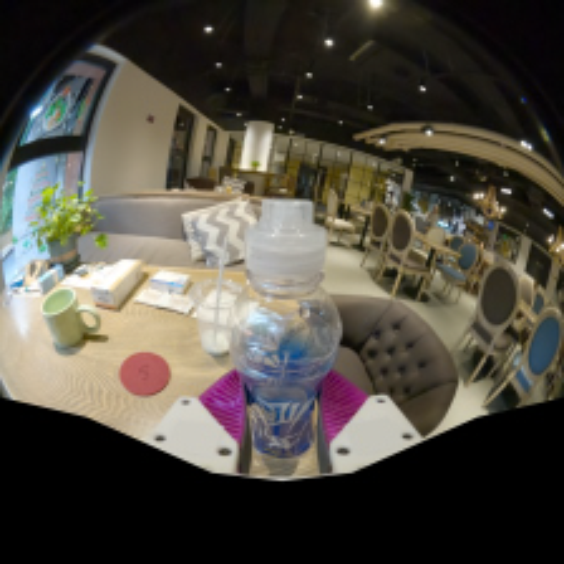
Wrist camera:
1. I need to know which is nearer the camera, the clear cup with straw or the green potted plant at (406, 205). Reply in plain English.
That would be the clear cup with straw.
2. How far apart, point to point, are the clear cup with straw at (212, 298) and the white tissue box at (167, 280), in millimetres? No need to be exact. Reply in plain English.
Around 254 millimetres.
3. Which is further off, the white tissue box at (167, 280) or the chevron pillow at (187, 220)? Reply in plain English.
The chevron pillow sits farther back.
